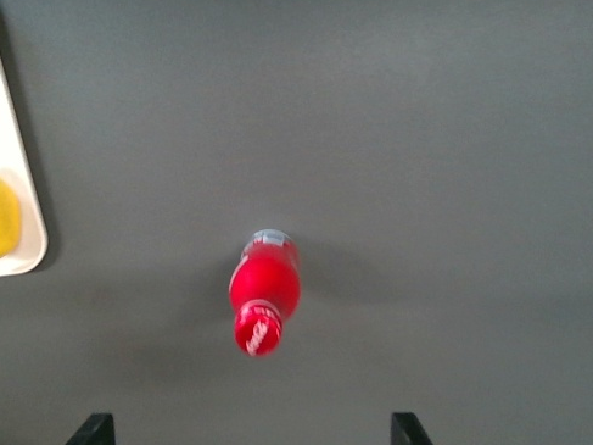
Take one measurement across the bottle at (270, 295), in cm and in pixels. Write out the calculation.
Physical span ≈ 5.1 cm
Opposite edges: (232, 278), (297, 307)
Apparent span = sqrt((297 - 232)^2 + (307 - 278)^2) = 71 px
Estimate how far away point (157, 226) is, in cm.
42.4
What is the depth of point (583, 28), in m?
0.374
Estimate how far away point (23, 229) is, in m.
0.423
